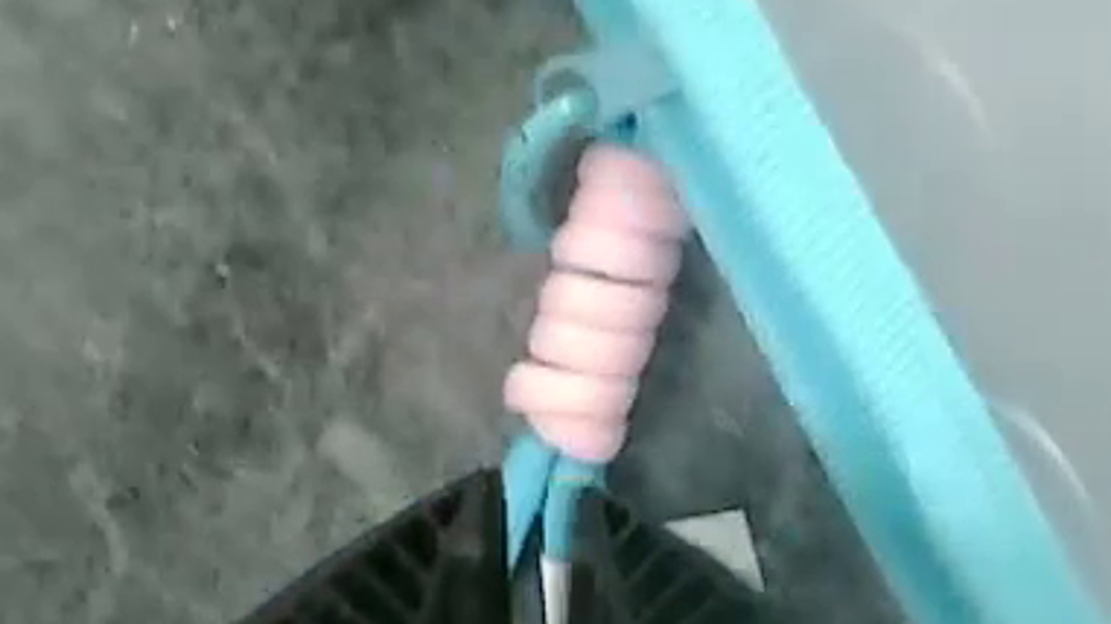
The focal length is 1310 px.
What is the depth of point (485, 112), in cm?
16.5
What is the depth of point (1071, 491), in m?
0.168
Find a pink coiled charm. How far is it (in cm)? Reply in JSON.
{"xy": [616, 246], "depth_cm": 14.0}
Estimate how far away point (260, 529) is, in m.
0.167
